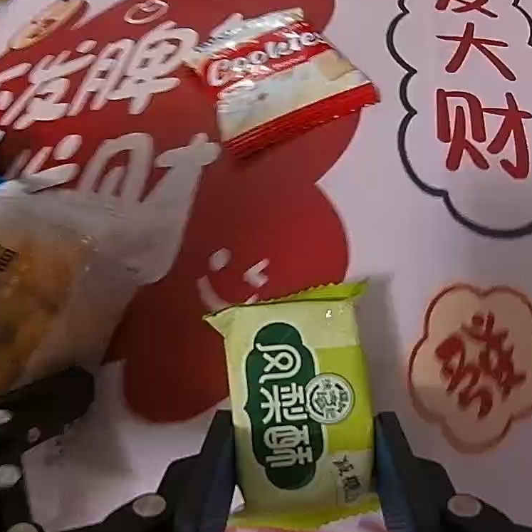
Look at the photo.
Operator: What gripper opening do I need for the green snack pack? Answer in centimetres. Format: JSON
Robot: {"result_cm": 3.7}
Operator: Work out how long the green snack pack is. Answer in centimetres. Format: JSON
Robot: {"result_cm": 6.2}
